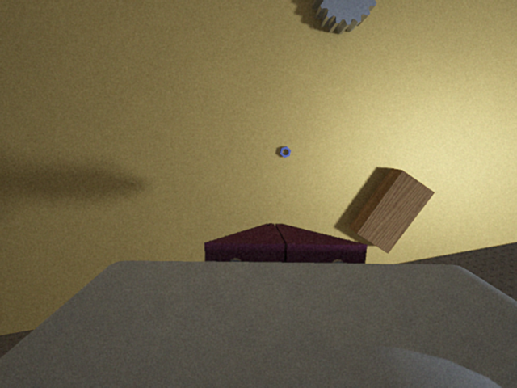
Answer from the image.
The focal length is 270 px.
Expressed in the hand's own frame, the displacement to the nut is 2.0 cm right, 3.7 cm up and 11.6 cm forward.
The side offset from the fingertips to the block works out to 12.0 cm right.
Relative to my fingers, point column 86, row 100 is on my left.
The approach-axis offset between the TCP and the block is 10.4 cm.
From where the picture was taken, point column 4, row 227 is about 27.1 cm away.
